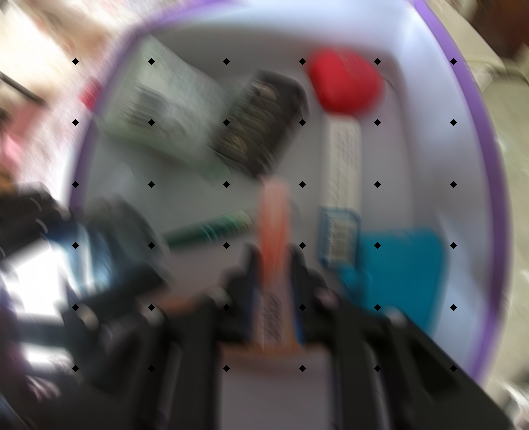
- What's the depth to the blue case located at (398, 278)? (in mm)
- 108 mm
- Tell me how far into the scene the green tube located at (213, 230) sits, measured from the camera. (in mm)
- 179 mm
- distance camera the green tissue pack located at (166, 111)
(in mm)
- 135 mm
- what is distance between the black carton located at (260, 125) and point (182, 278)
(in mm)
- 147 mm
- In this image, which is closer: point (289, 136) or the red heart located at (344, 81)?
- the red heart located at (344, 81)
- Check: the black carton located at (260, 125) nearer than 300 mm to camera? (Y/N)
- Y
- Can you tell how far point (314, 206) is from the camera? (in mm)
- 169 mm
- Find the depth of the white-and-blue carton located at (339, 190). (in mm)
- 139 mm
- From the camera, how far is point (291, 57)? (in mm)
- 165 mm
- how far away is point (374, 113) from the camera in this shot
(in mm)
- 165 mm
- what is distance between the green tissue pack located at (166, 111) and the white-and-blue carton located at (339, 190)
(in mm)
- 132 mm
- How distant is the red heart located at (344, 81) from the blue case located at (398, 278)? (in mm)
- 138 mm
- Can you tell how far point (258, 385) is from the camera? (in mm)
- 147 mm
